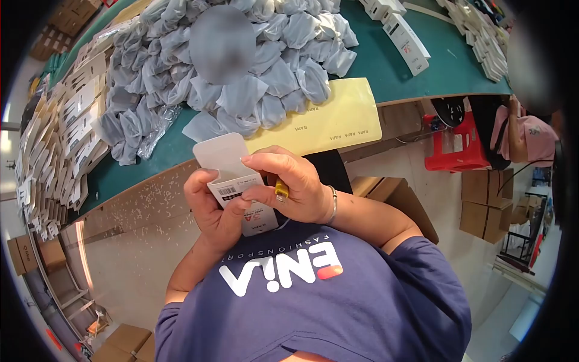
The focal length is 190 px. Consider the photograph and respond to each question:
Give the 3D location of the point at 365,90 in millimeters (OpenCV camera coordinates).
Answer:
(149, -165, 283)

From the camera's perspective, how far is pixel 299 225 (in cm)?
30.3

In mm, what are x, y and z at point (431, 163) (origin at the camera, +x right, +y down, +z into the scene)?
(1030, -134, 983)

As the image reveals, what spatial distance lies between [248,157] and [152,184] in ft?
4.003

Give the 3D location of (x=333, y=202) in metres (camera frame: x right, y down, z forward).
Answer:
(0.071, 0.029, 0.255)

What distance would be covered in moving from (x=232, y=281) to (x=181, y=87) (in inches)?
11.75

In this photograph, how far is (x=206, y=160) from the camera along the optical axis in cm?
19.6

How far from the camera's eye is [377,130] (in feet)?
0.962

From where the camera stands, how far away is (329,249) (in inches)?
8.07

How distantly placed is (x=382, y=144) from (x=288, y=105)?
0.971 m

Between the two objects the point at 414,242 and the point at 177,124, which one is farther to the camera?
the point at 177,124

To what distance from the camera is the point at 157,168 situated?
0.301 meters

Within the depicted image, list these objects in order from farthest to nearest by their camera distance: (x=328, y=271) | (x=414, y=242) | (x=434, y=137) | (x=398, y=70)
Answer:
(x=434, y=137), (x=398, y=70), (x=414, y=242), (x=328, y=271)

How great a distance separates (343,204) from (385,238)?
105 mm

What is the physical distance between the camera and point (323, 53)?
249 millimetres

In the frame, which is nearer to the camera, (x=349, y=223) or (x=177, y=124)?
(x=349, y=223)

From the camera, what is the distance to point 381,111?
1.015m

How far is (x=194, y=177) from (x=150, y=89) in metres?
0.196

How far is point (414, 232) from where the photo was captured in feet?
0.851

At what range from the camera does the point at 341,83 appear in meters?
0.283

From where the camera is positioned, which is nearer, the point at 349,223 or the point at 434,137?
the point at 349,223

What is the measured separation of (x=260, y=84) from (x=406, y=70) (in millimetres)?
316

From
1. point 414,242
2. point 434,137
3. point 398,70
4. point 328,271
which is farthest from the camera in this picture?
point 434,137
